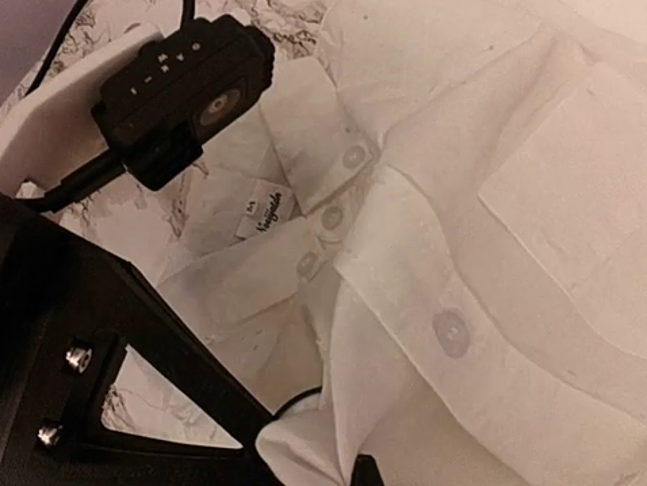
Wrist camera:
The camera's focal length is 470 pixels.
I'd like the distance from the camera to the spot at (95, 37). 35.5 centimetres
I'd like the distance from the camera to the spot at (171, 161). 13.6 centimetres
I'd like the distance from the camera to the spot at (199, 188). 26.7 centimetres
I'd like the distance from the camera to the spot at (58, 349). 9.3 centimetres
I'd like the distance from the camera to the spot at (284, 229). 23.6 centimetres
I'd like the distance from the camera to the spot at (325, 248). 22.7 centimetres
